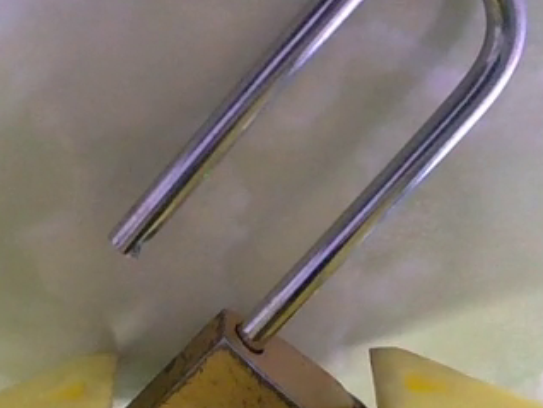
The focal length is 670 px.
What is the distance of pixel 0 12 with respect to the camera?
0.208 ft

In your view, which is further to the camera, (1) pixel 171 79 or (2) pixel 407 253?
(2) pixel 407 253

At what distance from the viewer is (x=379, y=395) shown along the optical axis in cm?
8.3

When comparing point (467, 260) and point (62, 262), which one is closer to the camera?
point (62, 262)

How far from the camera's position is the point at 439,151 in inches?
3.38

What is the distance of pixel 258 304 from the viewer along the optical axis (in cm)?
9.3

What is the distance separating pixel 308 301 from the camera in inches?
3.90

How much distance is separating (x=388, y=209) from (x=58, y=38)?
0.155 ft

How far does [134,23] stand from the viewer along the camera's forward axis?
68mm

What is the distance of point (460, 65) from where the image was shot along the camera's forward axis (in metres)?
0.082

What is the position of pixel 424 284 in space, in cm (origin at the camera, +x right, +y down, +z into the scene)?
(2.3, 1.2, 10.4)

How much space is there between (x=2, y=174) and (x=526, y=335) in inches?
3.53

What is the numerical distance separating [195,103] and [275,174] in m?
0.015

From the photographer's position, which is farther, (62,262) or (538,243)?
(538,243)

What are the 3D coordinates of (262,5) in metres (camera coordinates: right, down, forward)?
(-0.001, -0.022, 0.071)

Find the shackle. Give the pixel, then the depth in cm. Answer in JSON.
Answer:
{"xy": [467, 99], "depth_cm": 8.3}

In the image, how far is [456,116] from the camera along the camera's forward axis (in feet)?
0.275

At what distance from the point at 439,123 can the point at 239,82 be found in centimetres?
2.7
